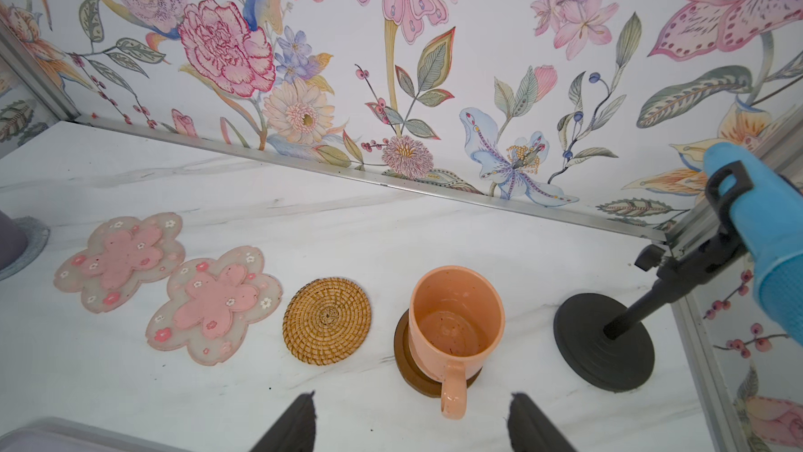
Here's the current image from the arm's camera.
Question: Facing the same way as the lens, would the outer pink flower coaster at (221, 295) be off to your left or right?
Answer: Left.

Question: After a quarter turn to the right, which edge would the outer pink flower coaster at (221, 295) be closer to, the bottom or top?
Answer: Top.

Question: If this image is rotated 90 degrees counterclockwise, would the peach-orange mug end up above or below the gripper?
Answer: Above.

